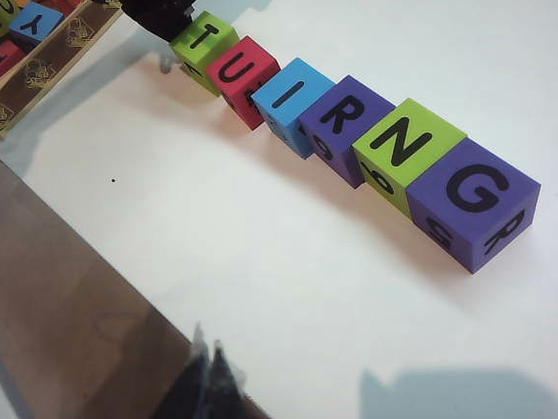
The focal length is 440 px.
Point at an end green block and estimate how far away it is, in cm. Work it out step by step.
Pixel: (411, 139)
Edge pixels: (376, 189), (429, 111)
Size in pixels = √((429 − 376)² + (189 − 111)²) = 94 px
Actual size ≈ 6.4 cm
Distance = focal length × actual size ÷ size in pixels = 440 × 6.4 ÷ 94 = 30.0 cm
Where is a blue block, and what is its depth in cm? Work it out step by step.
Pixel: (37, 20)
Edge pixels: (21, 40), (47, 8)
Size in pixels = √((47 − 21)² + (40 − 8)²) = 41 px
Actual size ≈ 5.5 cm
Distance = focal length × actual size ÷ size in pixels = 440 × 5.5 ÷ 41 = 59.0 cm
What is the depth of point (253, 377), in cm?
29.9
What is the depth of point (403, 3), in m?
0.416
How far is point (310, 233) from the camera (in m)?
0.335
